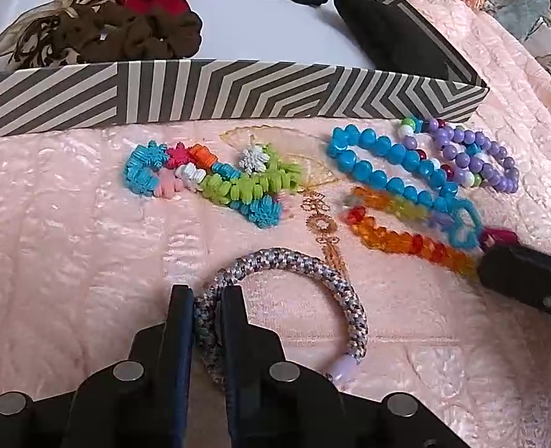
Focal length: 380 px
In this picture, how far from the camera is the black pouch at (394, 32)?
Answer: About 235 millimeters.
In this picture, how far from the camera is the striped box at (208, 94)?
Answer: About 160 millimeters.
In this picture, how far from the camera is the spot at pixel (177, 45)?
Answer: About 179 millimeters.
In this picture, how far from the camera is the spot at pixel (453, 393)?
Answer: About 130 millimeters.
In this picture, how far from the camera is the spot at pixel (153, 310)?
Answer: About 117 millimeters.
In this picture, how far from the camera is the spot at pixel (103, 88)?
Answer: About 135 millimeters.
